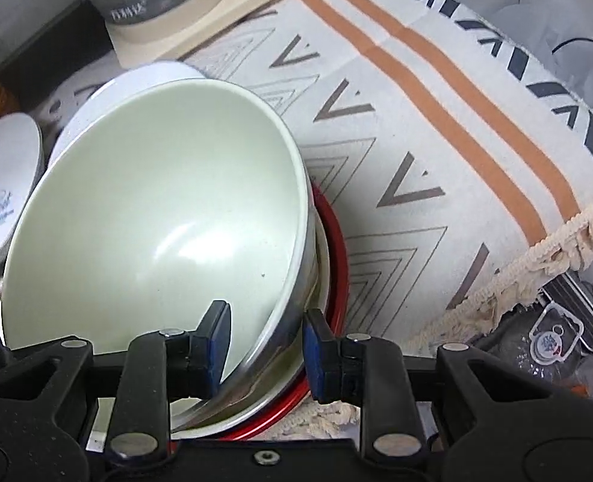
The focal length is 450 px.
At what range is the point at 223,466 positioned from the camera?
2.19 inches

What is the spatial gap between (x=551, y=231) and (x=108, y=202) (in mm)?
256

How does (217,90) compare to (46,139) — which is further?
(46,139)

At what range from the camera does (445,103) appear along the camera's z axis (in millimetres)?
297

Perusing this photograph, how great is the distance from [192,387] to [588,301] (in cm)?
75.0

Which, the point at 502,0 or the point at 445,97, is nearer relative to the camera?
the point at 445,97

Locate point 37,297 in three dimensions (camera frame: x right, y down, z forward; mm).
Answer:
(-110, 26, 169)

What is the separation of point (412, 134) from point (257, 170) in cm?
15.7

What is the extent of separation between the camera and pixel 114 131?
0.179 meters

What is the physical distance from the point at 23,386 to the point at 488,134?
0.965 feet

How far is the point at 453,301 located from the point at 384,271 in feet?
0.150

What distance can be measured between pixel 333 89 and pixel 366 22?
3.30 inches

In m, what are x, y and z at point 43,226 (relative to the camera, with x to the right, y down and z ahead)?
(-0.111, -0.005, 0.176)

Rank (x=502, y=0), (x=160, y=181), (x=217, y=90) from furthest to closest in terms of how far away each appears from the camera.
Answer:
(x=502, y=0) > (x=160, y=181) > (x=217, y=90)

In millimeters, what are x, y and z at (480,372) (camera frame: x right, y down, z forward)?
(37, 27, 83)

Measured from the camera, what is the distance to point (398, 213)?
27.8cm

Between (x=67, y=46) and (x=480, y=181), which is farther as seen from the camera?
(x=67, y=46)

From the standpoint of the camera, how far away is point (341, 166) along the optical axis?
0.301 m

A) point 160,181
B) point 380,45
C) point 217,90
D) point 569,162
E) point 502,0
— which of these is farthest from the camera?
point 502,0

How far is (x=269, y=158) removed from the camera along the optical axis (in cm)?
17.0

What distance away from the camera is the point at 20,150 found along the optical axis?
1.311 ft

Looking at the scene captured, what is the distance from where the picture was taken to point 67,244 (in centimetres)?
18.4

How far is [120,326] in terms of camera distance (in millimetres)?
189
